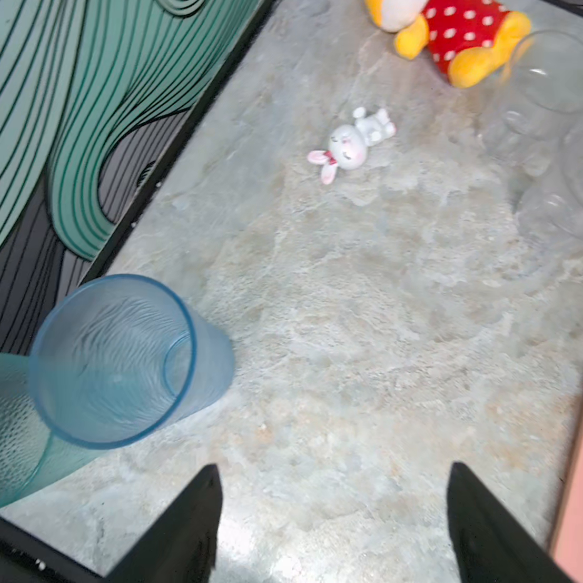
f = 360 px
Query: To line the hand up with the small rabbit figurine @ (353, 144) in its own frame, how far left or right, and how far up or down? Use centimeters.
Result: right 2.3cm and up 4.0cm
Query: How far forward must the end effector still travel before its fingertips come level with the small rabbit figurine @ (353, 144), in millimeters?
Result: 298mm
